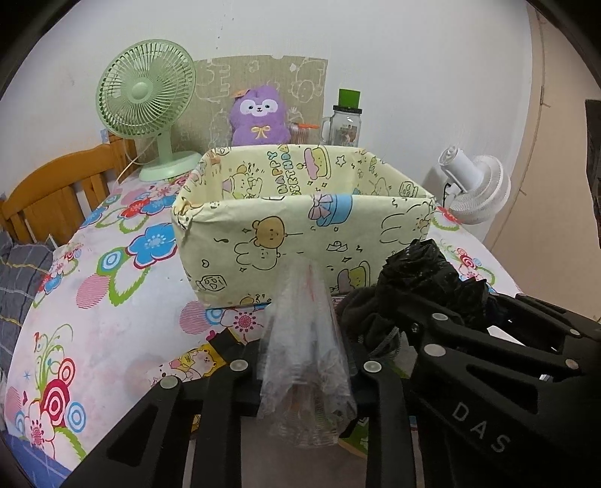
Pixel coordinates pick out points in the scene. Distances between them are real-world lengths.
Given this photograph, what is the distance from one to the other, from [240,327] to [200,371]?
58 mm

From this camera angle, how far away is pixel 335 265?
175 millimetres

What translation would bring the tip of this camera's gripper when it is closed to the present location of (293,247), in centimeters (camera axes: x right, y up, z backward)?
(-0.6, 4.4, -2.2)

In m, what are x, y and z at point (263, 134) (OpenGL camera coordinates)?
(-0.088, 0.287, -0.458)

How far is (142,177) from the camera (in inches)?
16.42

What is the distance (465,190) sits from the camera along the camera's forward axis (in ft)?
2.039

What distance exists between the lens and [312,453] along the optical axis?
0.355 ft

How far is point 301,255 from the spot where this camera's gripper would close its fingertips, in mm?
48

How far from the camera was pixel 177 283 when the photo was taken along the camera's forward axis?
0.676 ft

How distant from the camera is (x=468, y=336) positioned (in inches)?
2.49

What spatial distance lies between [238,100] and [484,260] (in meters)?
0.612

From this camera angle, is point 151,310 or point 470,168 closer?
point 151,310

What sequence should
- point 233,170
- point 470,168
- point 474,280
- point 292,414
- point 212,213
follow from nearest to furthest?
point 292,414 → point 474,280 → point 212,213 → point 233,170 → point 470,168

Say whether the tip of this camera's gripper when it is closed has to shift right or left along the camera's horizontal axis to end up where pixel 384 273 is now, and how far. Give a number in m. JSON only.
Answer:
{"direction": "right", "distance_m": 0.045}

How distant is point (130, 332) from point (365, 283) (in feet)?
0.715

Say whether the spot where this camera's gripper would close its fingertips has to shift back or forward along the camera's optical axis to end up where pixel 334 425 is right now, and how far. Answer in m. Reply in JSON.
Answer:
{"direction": "back", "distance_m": 0.064}

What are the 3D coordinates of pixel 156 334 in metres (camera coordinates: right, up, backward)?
(-0.125, -0.062, -0.162)

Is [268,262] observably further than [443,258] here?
Yes

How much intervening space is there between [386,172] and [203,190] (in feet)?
0.587

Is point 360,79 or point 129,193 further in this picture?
point 360,79

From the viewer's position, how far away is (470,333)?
0.212 feet

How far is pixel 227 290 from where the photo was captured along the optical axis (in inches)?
6.56

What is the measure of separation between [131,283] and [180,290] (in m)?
0.067

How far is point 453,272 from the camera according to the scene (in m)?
0.108

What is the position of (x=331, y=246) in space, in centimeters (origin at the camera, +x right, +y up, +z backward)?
(2.0, 1.1, -16.1)

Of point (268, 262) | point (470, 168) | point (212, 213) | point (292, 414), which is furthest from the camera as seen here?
point (470, 168)

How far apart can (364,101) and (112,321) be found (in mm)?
762
